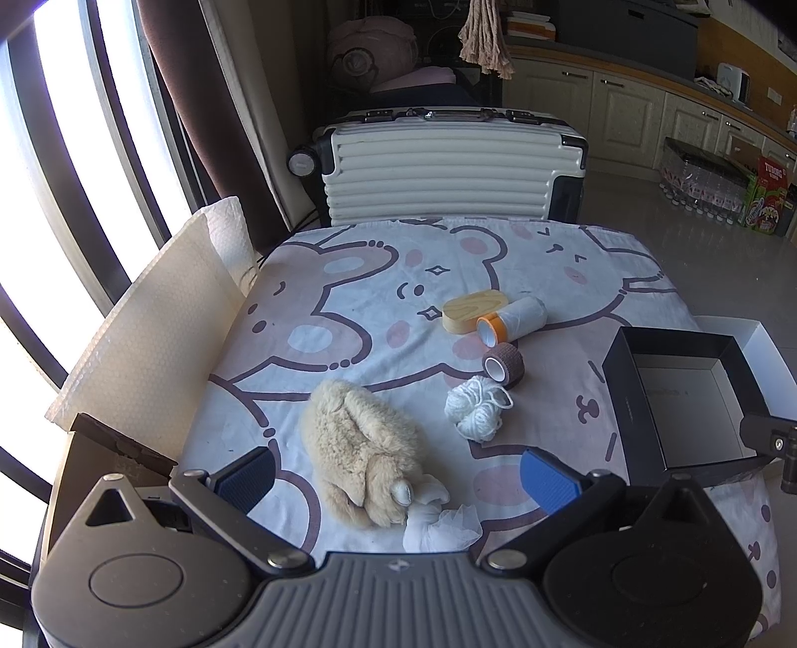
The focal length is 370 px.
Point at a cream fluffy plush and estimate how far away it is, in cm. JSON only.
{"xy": [363, 446], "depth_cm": 30.3}
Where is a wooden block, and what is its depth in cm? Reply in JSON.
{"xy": [461, 313], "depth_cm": 46.4}
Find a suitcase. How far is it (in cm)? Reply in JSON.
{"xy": [408, 163], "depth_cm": 57.8}
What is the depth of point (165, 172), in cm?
50.6
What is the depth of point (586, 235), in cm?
60.2
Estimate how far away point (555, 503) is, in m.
0.106
